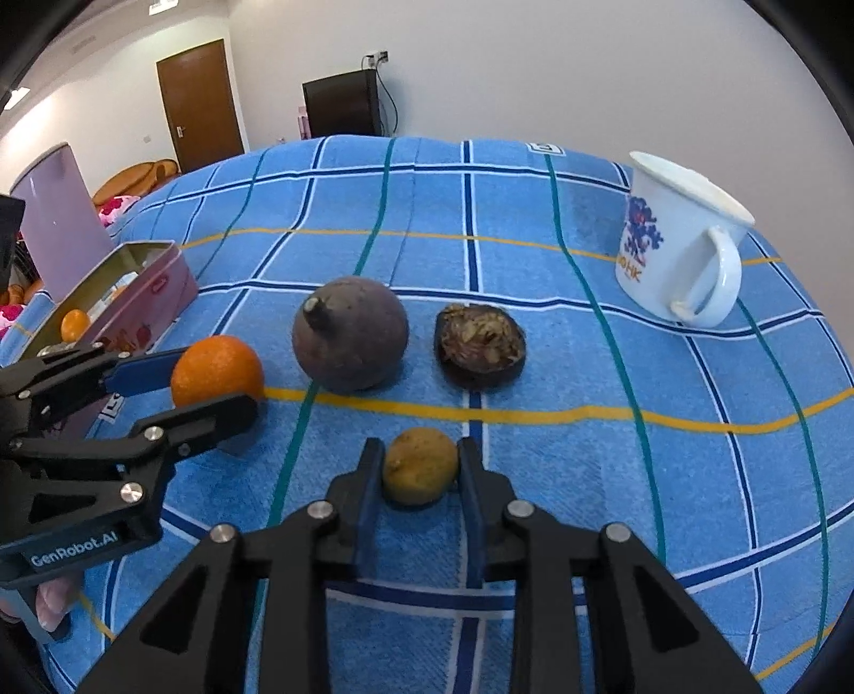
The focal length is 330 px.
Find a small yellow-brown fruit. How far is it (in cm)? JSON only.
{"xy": [419, 471], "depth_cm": 10.1}
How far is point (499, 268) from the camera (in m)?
0.21
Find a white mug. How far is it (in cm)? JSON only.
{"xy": [677, 256], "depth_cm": 14.3}
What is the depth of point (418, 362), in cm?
16.0
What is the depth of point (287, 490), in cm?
11.9
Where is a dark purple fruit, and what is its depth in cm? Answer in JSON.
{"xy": [351, 329], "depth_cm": 11.9}
